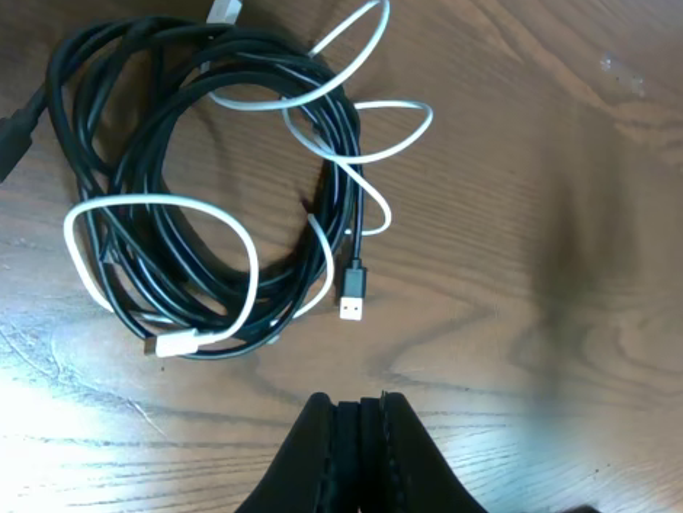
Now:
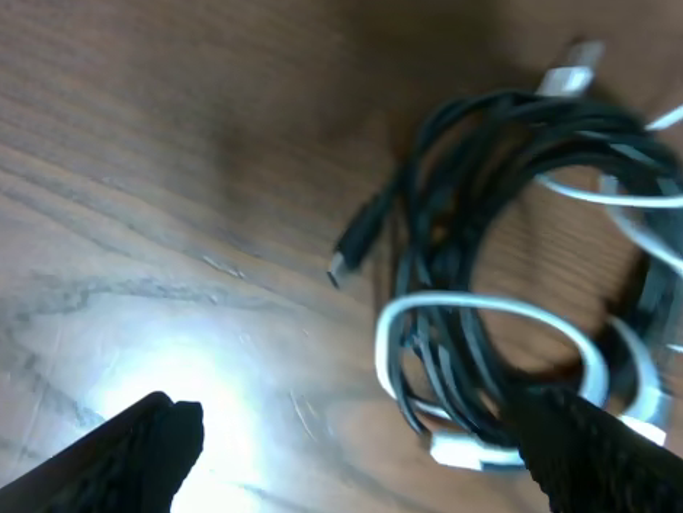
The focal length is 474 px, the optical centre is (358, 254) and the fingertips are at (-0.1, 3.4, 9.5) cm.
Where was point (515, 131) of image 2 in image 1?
[174, 53]
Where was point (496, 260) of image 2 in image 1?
[193, 176]
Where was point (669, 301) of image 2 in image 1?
[349, 195]
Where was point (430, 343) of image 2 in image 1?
[129, 252]
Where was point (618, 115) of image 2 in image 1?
[268, 38]
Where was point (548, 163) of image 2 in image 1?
[209, 82]
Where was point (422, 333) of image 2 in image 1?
[118, 244]
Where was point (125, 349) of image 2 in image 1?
out of view
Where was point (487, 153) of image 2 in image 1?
[154, 74]
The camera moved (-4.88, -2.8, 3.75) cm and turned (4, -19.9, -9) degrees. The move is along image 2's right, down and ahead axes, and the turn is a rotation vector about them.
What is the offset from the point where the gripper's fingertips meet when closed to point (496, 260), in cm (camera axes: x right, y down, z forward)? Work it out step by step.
In image 1: (193, 176)
Lens distortion: small
Corrected for the turn = (193, 176) rotated by (-4, 19.9, 9) degrees = (375, 202)
Disparity in x = 375 - 496 = -121 px
Pixels from centre = 375 - 358 = 17 px
Depth = (focal length * move right - pixels from centre * move ahead) / disparity = (474 * (-4.88) - 17 * 3.75) / (-121) = (-2313.12 - 63.75) / (-121) = -2376.87 / (-121) = 19.6 cm
Right of the camera = (x - centre x) * depth / focal length = (496 - 358) * 19.6 / 474 = 5.7 cm
Down from the camera = (y - centre y) * depth / focal length = (260 - 254) * 19.6 / 474 = 0.2 cm
From the fingertips = (right, down, depth) - fingertips = (5.7, 0.2, 19.6) - (-0.1, 3.4, 9.5) = (5.8, -3.2, 10.1) cm
Between the fingers? no
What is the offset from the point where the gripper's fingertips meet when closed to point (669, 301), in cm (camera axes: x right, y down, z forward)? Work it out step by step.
In image 1: (349, 195)
Lens distortion: small
Corrected for the turn = (349, 195) rotated by (-4, 19.9, 9) degrees = (526, 239)
Disparity in x = 526 - 669 = -143 px
Pixels from centre = 526 - 358 = 168 px
Depth = (focal length * move right - pixels from centre * move ahead) / disparity = (474 * (-4.88) - 168 * 3.75) / (-143) = (-2313.12 - 630) / (-143) = -2943.12 / (-143) = 20.6 cm
Right of the camera: about 13.7 cm
Down from the camera: about 2.1 cm
From the fingertips = (right, down, depth) - fingertips = (13.7, 2.1, 20.6) - (-0.1, 3.4, 9.5) = (13.8, -1.3, 11.1) cm
Between the fingers? no
